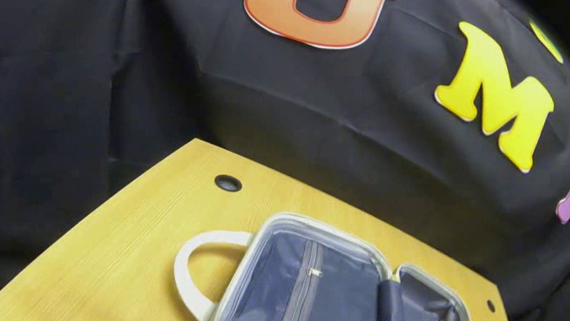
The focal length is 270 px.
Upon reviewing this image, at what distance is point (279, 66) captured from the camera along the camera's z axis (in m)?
0.497

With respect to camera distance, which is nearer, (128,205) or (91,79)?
(128,205)

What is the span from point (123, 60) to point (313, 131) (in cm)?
42.0

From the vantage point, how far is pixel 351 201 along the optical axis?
59.0 centimetres

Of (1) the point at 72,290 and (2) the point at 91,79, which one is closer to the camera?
(1) the point at 72,290

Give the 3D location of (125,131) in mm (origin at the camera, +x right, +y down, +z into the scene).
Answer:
(-351, -94, 530)

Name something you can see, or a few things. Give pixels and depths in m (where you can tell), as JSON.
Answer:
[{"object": "suitcase", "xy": [277, 310], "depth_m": 0.218}, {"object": "white handle", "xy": [193, 268]}]

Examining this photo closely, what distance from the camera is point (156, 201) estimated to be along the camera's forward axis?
339 millimetres

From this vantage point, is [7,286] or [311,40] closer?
[7,286]

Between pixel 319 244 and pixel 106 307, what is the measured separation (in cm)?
27.0

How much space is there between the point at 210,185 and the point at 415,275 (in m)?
0.379

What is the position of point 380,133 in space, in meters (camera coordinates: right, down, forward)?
(0.193, -0.069, 0.518)

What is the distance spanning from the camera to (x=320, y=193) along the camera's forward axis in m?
0.580

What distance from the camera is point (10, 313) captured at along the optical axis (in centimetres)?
10.0

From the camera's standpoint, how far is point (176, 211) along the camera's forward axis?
0.341 m

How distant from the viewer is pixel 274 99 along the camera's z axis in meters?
0.524

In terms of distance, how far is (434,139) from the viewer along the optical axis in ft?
1.635

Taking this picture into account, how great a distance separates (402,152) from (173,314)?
515mm
